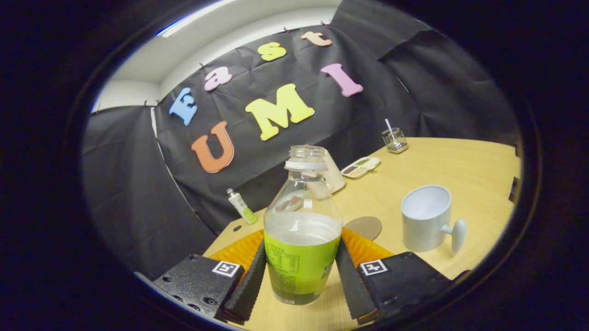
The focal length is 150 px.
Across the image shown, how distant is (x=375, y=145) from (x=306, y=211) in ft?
2.719

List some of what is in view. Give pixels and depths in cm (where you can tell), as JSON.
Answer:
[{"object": "table", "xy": [460, 165]}, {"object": "bottle", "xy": [301, 230], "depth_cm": 9.2}]

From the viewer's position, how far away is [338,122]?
2.517ft

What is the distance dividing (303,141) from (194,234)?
0.962 meters

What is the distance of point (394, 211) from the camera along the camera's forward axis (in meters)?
0.270

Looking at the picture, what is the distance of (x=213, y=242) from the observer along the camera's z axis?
545mm

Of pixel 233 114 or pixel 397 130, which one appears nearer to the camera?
pixel 397 130

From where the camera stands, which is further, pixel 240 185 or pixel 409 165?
pixel 240 185

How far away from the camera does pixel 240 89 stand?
78.1 cm

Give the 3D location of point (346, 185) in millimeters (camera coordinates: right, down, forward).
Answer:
(190, 78, 572)

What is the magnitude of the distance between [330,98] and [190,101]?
40.47 inches

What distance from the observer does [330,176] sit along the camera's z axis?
20.68 inches

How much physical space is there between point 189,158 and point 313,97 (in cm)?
92.2

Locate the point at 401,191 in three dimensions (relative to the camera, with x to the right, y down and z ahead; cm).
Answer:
(27.4, 7.1, 32.4)

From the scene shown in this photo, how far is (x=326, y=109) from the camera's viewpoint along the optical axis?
76.4 cm

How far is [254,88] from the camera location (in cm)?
78.1

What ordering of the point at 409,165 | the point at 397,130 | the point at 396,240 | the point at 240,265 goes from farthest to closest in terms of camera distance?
the point at 397,130
the point at 409,165
the point at 396,240
the point at 240,265

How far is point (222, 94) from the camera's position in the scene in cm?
78.5
